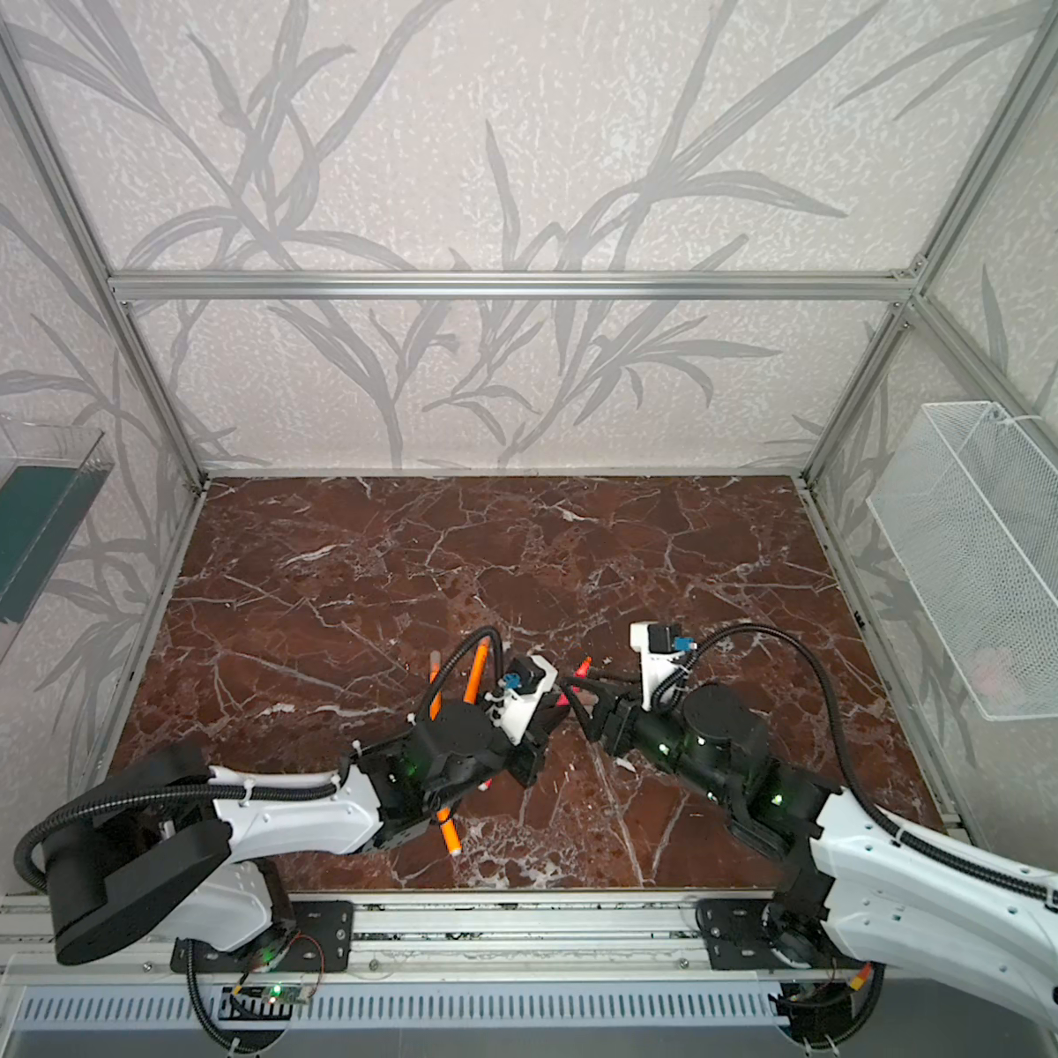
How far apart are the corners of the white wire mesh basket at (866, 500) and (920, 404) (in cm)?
16.6
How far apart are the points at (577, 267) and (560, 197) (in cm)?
10.8
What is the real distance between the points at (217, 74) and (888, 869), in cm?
107.3
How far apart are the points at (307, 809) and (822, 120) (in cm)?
99.2
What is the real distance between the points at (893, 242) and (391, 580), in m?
0.91
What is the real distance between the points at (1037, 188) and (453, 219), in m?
0.73
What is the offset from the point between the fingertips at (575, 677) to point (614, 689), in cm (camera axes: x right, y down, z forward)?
2.9, -0.7, -8.3
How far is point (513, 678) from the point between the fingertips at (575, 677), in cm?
13.8
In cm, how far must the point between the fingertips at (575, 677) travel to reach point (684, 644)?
15.1
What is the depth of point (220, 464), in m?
1.26
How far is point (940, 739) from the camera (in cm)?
95.4
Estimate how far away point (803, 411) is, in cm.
117.9
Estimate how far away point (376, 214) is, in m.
0.91
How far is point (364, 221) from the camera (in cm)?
91.9
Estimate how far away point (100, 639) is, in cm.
98.4
